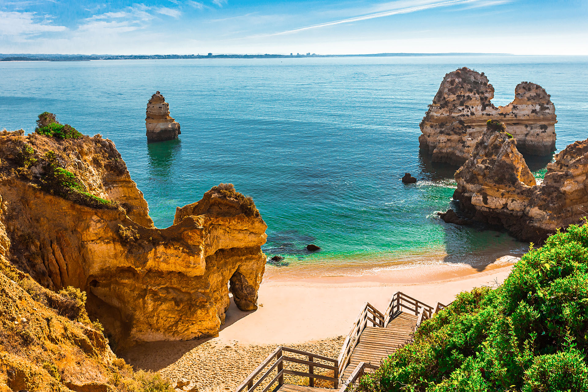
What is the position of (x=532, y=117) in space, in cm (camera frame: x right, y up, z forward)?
(4085, 1342, 7131)

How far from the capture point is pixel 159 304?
2177cm

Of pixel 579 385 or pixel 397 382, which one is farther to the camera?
pixel 397 382

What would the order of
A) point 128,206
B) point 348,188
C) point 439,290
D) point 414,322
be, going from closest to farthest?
point 414,322 → point 128,206 → point 439,290 → point 348,188

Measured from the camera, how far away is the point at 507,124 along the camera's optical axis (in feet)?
237

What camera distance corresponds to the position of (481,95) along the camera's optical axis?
228 feet

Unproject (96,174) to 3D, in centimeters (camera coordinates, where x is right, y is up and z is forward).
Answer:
(-1177, 127, 2475)

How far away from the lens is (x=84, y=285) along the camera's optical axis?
67.3 feet

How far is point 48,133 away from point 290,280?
2102 centimetres

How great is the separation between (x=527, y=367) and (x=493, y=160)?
39.9 meters

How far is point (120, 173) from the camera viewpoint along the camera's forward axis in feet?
87.6

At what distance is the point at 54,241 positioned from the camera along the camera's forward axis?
19.3 meters

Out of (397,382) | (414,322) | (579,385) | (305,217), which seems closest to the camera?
(579,385)

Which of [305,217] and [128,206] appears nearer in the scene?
[128,206]

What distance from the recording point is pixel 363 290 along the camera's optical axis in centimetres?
3269

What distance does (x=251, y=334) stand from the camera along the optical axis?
80.5 ft

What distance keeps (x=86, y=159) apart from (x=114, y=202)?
445 cm

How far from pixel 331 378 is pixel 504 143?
1475 inches

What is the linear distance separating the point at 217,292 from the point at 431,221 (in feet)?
100

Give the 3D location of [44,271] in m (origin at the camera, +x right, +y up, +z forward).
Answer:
(-11.23, -3.39, 18.73)

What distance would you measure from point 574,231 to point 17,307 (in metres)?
17.0

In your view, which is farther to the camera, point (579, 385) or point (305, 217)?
point (305, 217)

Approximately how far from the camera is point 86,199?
1991cm
